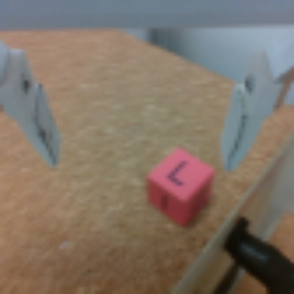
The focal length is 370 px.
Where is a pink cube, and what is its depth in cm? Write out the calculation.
Pixel: (180, 187)
Edges: (159, 208), (201, 166)
Apparent span = sqrt((201 - 159)^2 + (208 - 166)^2) = 59 px
Actual span: about 4.1 cm
Distance from the camera = focal length * actual span / apparent span = 370 * 4.1 / 59 = 25.7 cm
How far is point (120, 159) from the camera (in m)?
0.30
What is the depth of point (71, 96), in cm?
35.7
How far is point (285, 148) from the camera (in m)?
0.34
